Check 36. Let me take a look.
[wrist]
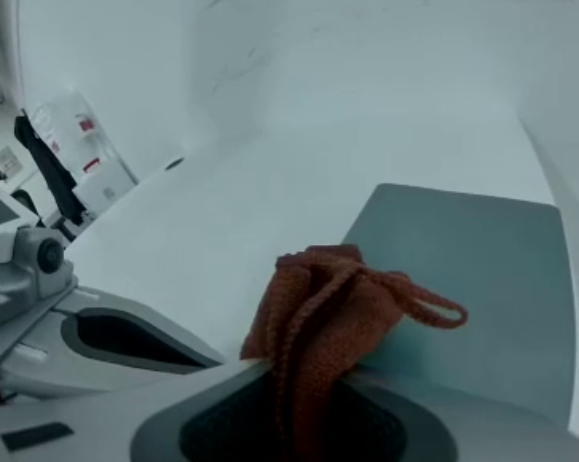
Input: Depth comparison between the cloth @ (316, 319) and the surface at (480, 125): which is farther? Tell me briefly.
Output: The surface at (480, 125), by depth.
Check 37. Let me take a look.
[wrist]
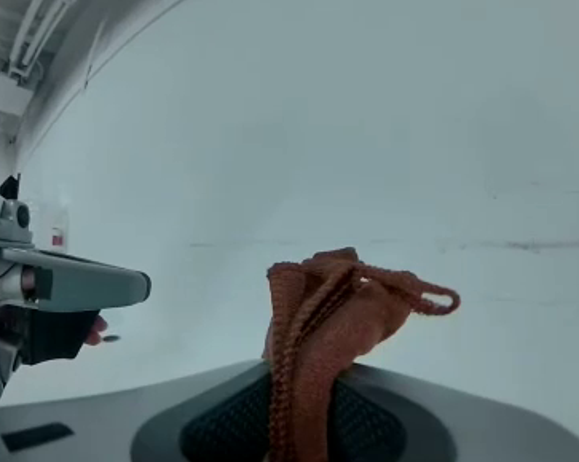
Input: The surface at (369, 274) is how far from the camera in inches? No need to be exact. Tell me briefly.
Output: 4 in.
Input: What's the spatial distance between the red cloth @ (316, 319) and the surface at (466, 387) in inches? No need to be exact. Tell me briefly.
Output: approx 19 in
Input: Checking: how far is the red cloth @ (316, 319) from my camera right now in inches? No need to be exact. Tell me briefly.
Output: Depth: 3 in.
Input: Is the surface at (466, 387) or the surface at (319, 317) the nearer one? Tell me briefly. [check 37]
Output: The surface at (319, 317) is closer to the camera.
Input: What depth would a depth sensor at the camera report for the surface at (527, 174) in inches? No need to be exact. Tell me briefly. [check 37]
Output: Roughly 13 in from the viewpoint.
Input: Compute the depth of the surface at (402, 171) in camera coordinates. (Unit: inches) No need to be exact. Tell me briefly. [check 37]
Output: 17 in.
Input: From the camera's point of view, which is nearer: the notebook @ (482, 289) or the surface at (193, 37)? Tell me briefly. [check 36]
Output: I'd say the notebook @ (482, 289).
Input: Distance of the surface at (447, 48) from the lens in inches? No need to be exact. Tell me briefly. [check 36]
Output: The depth is 10 in.
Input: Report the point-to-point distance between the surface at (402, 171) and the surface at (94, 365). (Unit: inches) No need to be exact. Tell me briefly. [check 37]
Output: I'd say 38 in.
